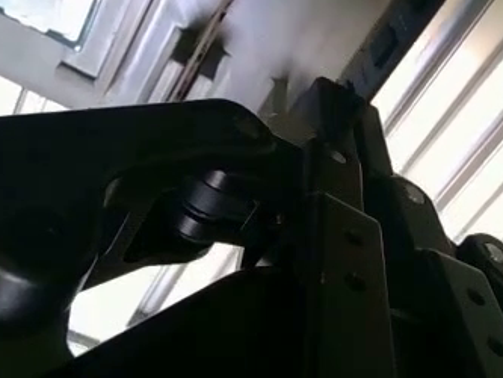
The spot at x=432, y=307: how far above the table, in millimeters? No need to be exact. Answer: Its height is 134 millimetres.
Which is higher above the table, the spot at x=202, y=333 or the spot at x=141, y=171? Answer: The spot at x=202, y=333 is higher.
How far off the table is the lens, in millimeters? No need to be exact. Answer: The camera is at 198 millimetres.
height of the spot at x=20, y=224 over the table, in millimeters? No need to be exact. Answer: Its height is 141 millimetres.
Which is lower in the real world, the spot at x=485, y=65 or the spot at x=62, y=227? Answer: It's the spot at x=485, y=65.
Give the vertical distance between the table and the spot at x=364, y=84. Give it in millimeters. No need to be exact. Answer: It's 58 millimetres up.
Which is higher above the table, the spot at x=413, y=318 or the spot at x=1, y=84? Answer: The spot at x=413, y=318 is higher.
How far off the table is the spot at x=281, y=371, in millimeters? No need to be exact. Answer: It's 150 millimetres up.
